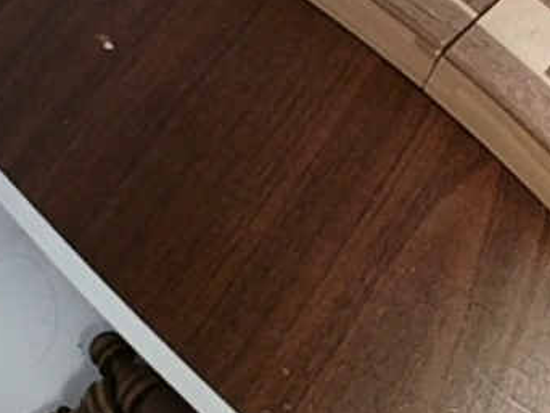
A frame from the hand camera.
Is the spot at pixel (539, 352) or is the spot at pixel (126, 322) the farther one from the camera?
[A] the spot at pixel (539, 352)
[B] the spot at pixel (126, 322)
[A]
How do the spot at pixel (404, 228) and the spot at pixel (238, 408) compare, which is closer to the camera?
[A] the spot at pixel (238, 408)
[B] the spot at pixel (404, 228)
[A]
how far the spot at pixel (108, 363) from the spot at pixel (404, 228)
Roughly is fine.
4 inches
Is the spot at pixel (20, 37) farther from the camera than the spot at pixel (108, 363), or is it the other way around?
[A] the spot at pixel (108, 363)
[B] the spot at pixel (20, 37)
[B]
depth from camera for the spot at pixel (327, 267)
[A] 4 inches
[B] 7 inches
[B]
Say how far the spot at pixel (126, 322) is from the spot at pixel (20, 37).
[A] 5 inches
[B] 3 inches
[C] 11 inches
[A]
